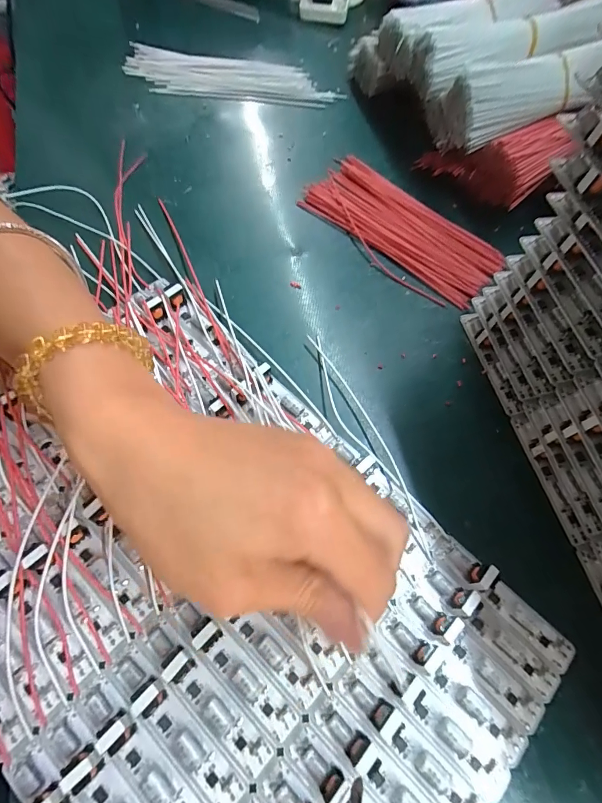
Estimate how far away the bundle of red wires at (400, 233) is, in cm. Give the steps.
Edge pixels: (324, 179), (486, 285)
Physical size ≈ 14.0 cm
Apparent size = sqrt((486 - 324)^2 + (285 - 179)^2) = 194 px
Focal length ≈ 420 px
Depth = focal length * physical size / apparent size = 420 * 14.0 / 194 = 30.3 cm
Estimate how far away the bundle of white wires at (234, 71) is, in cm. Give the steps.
Edge pixels: (122, 64), (346, 97)
Physical size ≈ 19.6 cm
Apparent size = sqrt((346 - 122)^2 + (97 - 64)^2) = 226 px
Depth = focal length * physical size / apparent size = 420 * 19.6 / 226 = 36.4 cm
